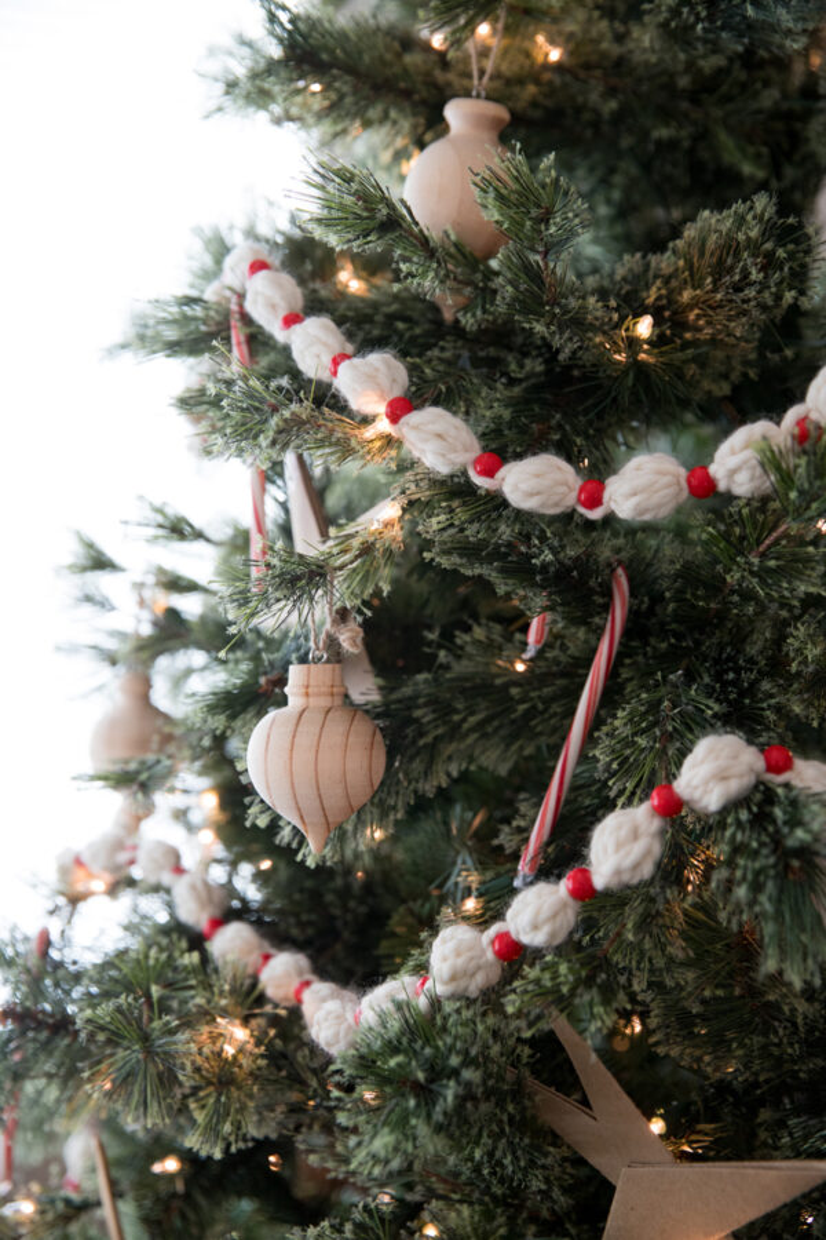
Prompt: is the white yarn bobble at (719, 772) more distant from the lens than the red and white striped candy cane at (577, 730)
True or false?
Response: false

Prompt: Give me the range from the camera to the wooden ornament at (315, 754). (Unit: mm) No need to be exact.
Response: about 582 mm

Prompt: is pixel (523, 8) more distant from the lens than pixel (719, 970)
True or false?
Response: true

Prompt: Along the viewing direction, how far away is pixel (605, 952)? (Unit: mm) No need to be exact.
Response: about 532 mm

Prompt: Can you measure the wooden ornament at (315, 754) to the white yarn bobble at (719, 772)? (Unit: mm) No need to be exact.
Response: about 176 mm

